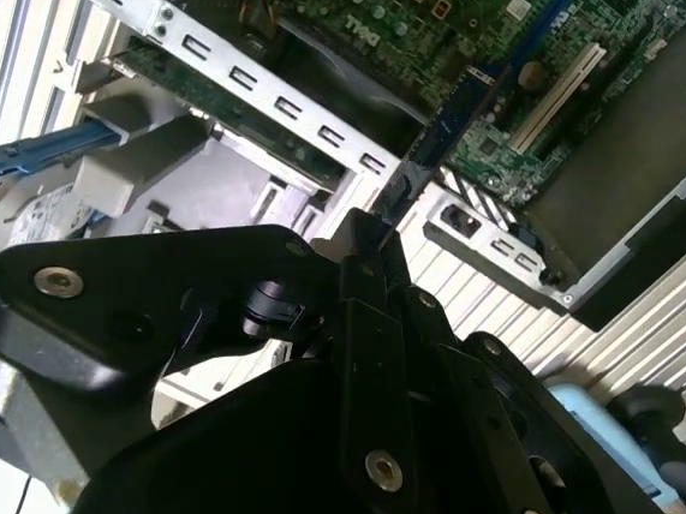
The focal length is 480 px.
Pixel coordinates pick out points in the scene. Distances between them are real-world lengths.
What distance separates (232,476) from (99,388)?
0.023m

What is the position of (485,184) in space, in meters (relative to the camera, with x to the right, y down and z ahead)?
(0.114, -0.058, 0.376)

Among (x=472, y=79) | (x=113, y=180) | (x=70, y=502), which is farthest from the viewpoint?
(x=113, y=180)

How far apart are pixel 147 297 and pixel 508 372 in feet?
0.256

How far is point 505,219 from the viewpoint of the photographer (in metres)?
0.347

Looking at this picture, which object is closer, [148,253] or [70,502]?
[70,502]

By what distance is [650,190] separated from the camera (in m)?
0.268

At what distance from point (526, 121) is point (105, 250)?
1.078ft

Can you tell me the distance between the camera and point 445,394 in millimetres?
87

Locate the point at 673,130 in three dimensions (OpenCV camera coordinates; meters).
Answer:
(0.197, -0.076, 0.277)

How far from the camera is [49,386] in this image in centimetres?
6.7

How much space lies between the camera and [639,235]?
22.6 cm

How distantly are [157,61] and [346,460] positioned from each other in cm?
31.4

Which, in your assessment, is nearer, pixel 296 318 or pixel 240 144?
pixel 296 318

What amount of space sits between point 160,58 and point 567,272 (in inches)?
11.38

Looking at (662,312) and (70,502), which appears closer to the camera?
(70,502)

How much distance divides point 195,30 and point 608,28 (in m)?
0.281

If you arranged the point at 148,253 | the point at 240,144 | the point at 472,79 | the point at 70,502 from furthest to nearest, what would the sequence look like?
the point at 240,144, the point at 472,79, the point at 148,253, the point at 70,502

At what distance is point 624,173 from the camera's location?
0.297m

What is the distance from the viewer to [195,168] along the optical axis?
0.390m

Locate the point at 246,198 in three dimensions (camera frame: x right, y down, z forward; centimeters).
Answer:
(-8.0, -4.9, 39.9)

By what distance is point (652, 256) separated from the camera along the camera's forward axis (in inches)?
8.94

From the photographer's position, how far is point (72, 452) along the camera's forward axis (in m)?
0.061
